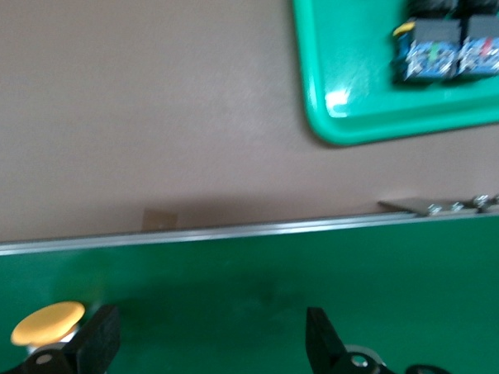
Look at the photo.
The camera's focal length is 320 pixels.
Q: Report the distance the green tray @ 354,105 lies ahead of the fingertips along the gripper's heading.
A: The axial distance from the jaws to the green tray @ 354,105 is 11.0 centimetres.
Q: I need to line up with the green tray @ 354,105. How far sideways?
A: The lateral move that lines the hand up with the green tray @ 354,105 is 10.8 centimetres right.
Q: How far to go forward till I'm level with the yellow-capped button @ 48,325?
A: The fingertips would come level with the yellow-capped button @ 48,325 after a forward move of 2.5 centimetres.
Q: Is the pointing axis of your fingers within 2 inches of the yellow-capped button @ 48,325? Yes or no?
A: no
